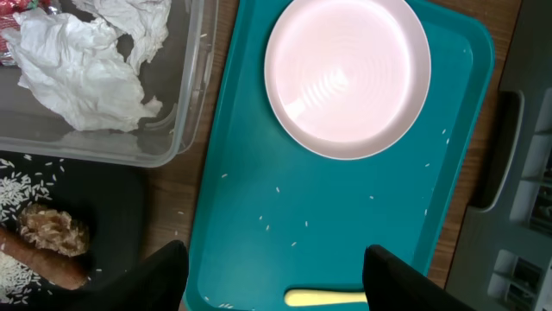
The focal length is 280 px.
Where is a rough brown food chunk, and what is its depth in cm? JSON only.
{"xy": [56, 232], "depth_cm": 27.2}
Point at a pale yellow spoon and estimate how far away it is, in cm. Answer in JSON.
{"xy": [299, 297], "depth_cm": 34.3}
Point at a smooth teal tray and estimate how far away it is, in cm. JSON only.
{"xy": [247, 264], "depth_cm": 33.3}
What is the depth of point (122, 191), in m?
0.292
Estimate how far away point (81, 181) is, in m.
0.286
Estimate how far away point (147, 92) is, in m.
0.276
